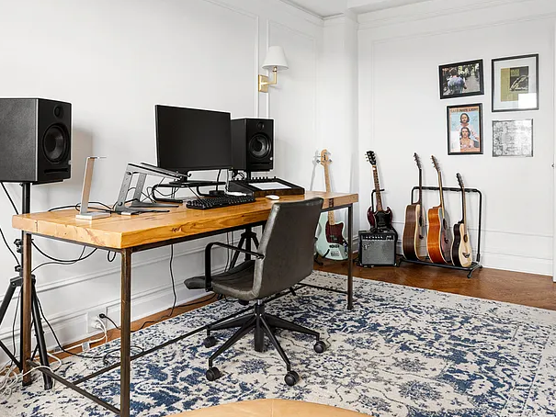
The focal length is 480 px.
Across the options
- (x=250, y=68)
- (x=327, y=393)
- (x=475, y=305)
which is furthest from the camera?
(x=250, y=68)

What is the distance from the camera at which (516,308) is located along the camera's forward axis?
3412 millimetres

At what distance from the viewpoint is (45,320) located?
2783 millimetres

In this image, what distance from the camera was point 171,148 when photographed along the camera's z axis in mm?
2851

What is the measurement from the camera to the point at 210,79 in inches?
147

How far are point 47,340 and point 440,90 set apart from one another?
399 centimetres

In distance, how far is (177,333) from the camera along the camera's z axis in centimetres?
302

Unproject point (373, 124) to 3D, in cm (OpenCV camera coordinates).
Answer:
(106, -94, 515)

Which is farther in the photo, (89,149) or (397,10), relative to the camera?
(397,10)

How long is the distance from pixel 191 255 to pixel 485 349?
82.3 inches

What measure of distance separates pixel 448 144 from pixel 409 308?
2.01 m

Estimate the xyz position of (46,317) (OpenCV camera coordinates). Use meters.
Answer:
(-1.29, 0.59, 2.79)

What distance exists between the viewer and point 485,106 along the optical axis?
4445mm

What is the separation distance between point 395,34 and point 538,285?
2807mm

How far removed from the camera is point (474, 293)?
379cm

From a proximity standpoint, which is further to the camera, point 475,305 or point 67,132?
point 475,305

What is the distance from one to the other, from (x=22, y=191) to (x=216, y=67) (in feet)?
6.05

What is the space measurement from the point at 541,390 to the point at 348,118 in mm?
3277

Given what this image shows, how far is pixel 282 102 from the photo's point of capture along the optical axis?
15.0 feet

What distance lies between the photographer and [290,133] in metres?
4.71

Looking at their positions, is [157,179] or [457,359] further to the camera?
[157,179]

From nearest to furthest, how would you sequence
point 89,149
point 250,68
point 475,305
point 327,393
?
point 327,393 → point 89,149 → point 475,305 → point 250,68

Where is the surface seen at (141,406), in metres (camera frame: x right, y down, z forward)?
(-0.59, 0.84, 2.19)
